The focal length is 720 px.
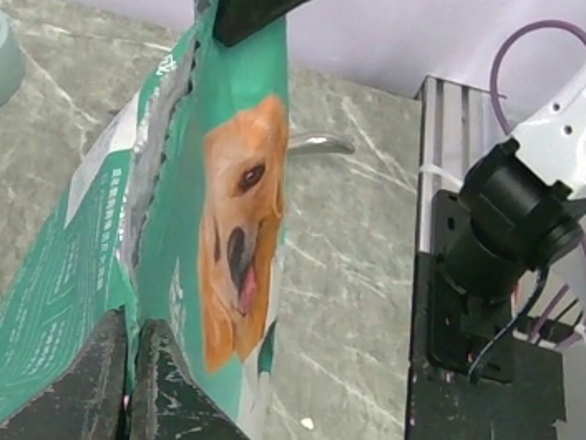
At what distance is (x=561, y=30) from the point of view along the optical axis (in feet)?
2.636

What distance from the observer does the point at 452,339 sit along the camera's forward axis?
23.81 inches

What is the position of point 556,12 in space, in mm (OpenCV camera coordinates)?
(262, -210, 790)

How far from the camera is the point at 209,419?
90mm

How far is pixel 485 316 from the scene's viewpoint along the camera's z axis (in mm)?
626

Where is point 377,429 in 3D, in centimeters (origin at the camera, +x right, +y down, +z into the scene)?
(6.0, 15.5, 54.1)

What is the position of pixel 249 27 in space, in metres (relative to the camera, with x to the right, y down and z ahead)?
(-0.015, -0.061, 0.232)

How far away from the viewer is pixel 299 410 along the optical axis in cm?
53.1

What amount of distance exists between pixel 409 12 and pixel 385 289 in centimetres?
33.5

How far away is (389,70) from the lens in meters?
0.862

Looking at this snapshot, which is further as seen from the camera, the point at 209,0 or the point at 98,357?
the point at 209,0

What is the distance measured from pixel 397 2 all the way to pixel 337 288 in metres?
0.348

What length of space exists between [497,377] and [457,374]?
0.032 m

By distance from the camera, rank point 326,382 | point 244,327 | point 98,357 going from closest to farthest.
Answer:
point 98,357
point 244,327
point 326,382

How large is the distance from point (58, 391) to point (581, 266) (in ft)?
2.250

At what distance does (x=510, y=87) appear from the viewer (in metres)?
0.861

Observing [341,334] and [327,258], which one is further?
[327,258]

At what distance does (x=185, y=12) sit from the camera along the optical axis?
82.7cm

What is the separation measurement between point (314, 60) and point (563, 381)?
44.2 cm

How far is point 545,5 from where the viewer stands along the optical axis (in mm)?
785

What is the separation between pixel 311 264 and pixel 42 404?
0.539m

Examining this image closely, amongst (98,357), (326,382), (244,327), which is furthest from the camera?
(326,382)

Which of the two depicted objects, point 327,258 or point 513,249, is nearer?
point 513,249
